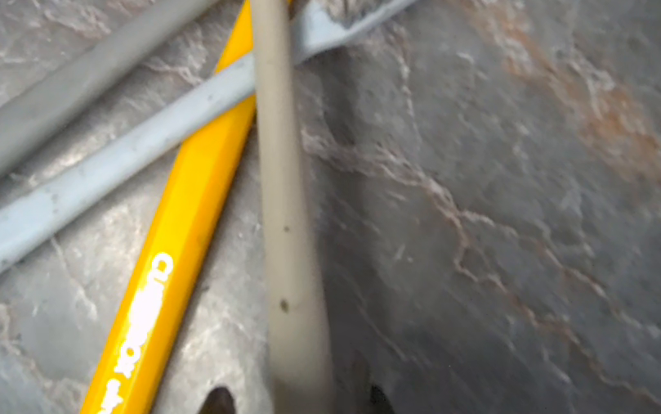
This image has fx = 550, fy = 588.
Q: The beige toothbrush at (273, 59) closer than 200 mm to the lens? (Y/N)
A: Y
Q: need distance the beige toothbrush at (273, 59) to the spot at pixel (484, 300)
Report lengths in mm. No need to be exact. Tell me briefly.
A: 57 mm or so.
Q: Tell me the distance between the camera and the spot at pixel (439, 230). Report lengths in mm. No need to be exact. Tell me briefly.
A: I'd estimate 107 mm.
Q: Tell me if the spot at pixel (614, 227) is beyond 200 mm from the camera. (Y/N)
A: N
